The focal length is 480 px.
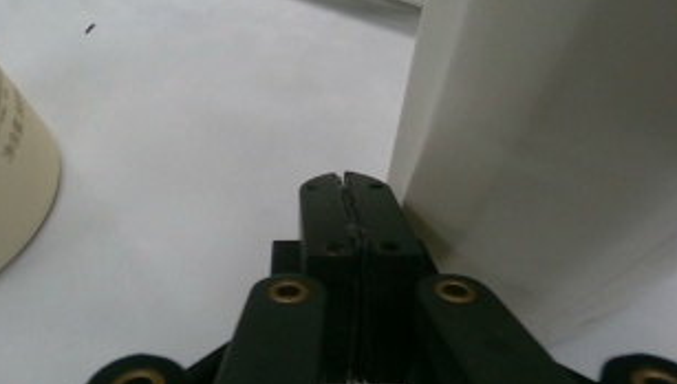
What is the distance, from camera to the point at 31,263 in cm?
13.6

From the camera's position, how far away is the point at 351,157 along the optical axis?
0.512ft

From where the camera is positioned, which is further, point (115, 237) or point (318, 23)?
point (318, 23)

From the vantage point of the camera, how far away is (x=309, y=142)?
159 millimetres

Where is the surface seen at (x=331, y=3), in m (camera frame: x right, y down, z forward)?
(-0.003, -0.077, 0.194)

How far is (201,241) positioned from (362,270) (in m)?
0.076

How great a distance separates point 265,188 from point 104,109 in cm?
7.0

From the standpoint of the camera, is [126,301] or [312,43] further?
[312,43]

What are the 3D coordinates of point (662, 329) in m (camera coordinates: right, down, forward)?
(0.083, 0.035, 0.130)

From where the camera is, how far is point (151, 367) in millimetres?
58

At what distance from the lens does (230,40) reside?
184mm

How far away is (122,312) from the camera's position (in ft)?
0.425

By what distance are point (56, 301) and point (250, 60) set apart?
10.5 centimetres

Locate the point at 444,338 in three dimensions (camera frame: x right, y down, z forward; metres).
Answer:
(0.013, 0.019, 0.063)

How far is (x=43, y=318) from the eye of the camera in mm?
128

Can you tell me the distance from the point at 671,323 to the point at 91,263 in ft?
0.522

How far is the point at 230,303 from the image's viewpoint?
13.1 centimetres

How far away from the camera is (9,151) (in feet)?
0.406

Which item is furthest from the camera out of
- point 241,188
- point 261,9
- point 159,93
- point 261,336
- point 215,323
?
point 261,9

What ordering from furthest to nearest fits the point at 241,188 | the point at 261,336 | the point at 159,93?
1. the point at 159,93
2. the point at 241,188
3. the point at 261,336

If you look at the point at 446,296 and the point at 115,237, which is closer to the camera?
the point at 446,296

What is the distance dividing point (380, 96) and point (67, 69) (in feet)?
0.396

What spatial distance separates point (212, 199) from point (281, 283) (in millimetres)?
82
